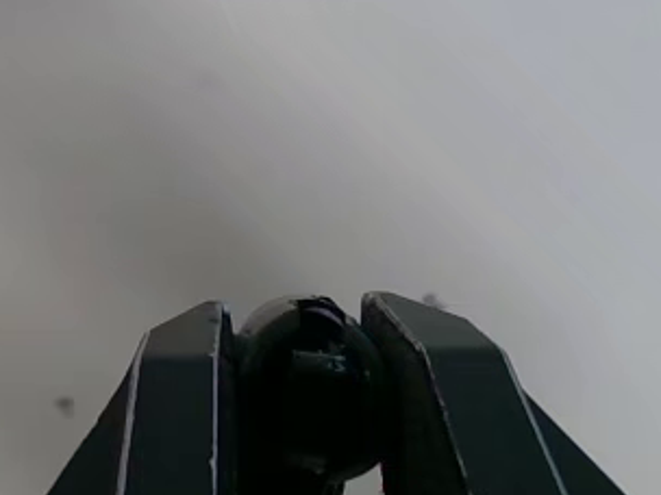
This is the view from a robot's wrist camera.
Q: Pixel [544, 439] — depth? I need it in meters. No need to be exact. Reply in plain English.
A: Pixel [544, 439] is at a depth of 0.07 meters.
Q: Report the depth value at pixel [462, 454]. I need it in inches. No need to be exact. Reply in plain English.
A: From the viewpoint of this photo, pixel [462, 454] is 3 inches away.
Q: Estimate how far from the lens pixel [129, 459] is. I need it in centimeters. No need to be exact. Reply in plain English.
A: The distance between the lens and pixel [129, 459] is 7 centimeters.
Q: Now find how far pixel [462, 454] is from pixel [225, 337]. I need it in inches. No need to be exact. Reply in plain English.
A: distance from pixel [225, 337] to pixel [462, 454] is roughly 1 inch
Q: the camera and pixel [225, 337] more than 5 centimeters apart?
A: yes
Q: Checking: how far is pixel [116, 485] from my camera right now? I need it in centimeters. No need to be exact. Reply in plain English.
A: In this image, the depth of pixel [116, 485] is roughly 6 centimeters.
